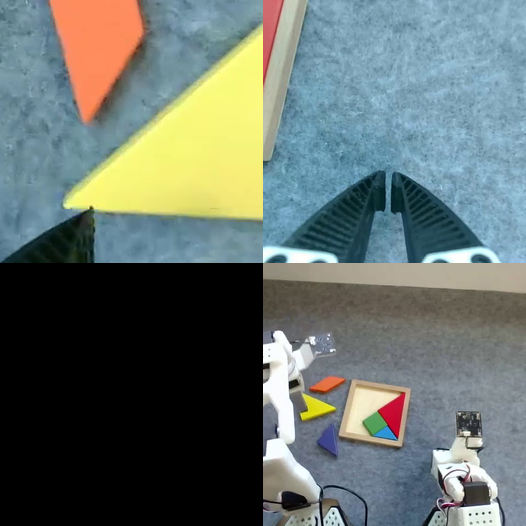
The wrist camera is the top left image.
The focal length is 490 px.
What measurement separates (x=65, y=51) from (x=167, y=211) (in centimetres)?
6.6

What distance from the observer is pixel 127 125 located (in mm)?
168

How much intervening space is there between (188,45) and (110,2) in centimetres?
2.9

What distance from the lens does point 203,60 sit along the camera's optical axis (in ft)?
0.511

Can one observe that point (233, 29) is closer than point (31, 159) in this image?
Yes

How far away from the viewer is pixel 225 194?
168mm

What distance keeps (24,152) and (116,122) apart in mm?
36

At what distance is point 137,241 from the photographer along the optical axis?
0.188m

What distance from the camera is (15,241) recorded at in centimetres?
19.3

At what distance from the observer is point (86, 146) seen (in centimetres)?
17.2

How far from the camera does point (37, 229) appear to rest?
0.189 m

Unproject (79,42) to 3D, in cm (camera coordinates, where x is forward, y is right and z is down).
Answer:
(15.0, -1.6, -2.8)

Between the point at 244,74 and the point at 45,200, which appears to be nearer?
the point at 244,74

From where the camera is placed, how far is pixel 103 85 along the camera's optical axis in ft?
0.508

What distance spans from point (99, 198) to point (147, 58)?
53 mm

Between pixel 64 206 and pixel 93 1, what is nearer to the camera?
pixel 93 1

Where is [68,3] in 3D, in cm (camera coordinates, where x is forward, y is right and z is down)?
(14.6, -1.9, -3.9)

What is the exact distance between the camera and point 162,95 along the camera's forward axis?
0.532ft

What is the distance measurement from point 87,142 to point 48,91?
2.3 centimetres

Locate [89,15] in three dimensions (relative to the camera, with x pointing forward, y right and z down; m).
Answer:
(0.146, -0.013, -0.035)

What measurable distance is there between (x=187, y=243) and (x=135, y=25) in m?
0.086
